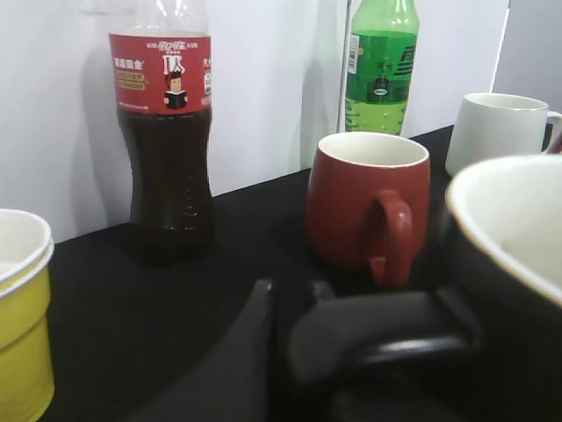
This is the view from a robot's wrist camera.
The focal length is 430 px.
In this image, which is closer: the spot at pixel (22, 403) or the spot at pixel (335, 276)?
spot at pixel (22, 403)
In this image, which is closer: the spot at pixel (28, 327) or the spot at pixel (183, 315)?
spot at pixel (28, 327)
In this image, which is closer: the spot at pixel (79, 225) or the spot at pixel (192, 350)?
spot at pixel (192, 350)
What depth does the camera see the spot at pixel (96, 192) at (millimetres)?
348
